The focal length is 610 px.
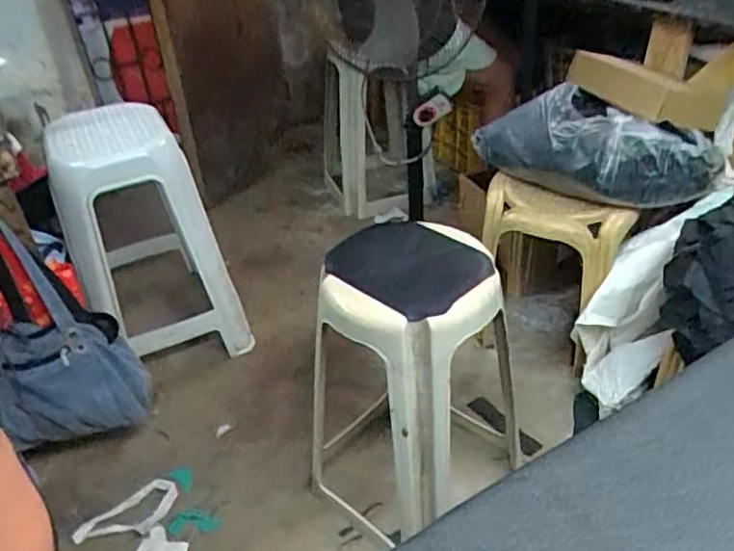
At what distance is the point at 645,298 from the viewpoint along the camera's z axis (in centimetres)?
125.4

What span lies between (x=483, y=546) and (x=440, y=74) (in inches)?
60.89

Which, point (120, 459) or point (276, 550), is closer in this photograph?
point (276, 550)

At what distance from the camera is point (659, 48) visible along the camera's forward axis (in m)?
1.35

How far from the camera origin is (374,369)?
148.7 centimetres

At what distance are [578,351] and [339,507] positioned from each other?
656mm

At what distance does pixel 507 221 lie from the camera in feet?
4.40

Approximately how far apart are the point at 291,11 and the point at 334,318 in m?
2.12

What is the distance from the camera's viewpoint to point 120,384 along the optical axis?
4.240 ft

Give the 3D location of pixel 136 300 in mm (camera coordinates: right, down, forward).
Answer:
(-722, 77, 1922)

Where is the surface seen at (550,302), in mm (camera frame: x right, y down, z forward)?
(511, 76, 1710)

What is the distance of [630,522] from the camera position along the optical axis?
0.40m

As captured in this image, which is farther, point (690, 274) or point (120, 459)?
point (120, 459)

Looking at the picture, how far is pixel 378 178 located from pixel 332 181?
7.65 inches

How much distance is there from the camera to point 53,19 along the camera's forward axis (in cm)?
244.5

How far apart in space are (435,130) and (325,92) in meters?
0.48

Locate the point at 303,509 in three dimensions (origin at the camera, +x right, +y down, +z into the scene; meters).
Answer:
(-0.135, 0.498, 1.309)

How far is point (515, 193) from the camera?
4.591 feet

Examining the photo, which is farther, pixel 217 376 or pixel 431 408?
pixel 217 376

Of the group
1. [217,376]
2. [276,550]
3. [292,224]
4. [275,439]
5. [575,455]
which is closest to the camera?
[575,455]

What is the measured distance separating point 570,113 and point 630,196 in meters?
0.22

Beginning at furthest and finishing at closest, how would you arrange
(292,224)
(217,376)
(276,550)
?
(292,224)
(217,376)
(276,550)

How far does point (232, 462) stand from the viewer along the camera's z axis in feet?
4.68
